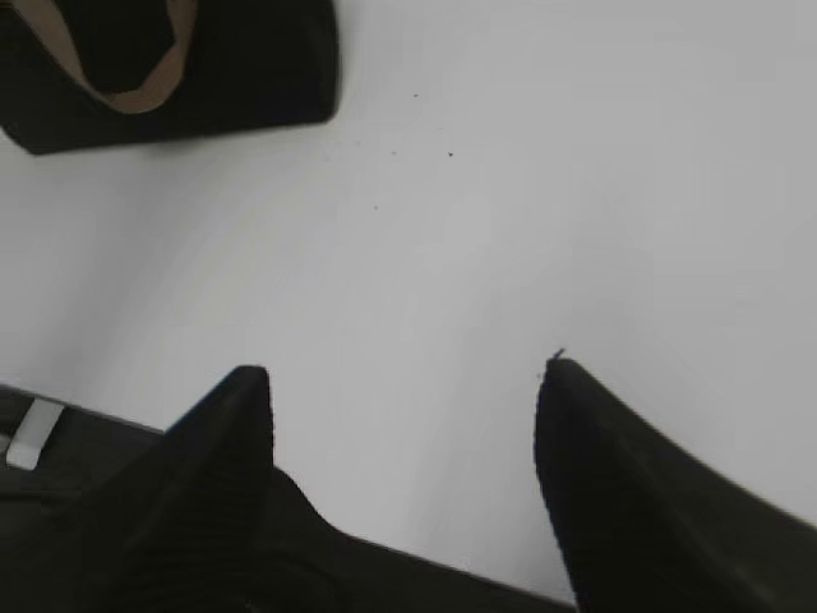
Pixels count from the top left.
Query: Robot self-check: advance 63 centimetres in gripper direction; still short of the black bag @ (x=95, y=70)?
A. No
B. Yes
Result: A
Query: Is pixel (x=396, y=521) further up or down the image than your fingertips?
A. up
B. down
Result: B
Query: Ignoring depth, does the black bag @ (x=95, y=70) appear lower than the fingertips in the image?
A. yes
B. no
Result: B
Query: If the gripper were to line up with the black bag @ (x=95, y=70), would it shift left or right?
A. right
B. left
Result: B
